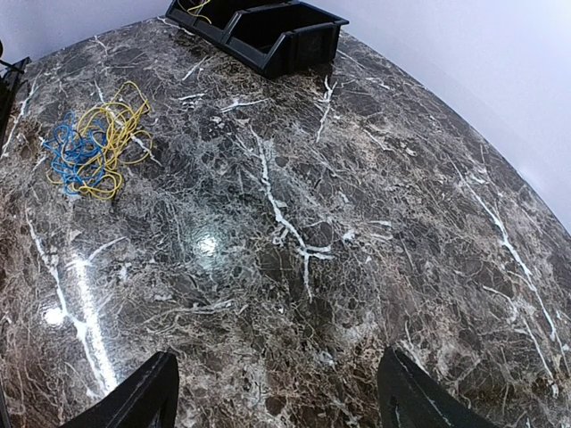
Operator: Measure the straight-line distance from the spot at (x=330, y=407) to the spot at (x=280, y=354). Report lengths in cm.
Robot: Roughly 5.9 cm
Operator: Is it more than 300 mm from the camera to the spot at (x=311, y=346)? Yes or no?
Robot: No
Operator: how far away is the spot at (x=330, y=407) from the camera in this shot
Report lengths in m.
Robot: Roughly 0.204 m
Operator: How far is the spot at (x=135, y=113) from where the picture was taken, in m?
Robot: Roughly 0.383 m
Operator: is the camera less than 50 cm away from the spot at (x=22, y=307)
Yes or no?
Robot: Yes
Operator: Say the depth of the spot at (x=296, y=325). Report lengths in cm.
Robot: Roughly 24.2 cm
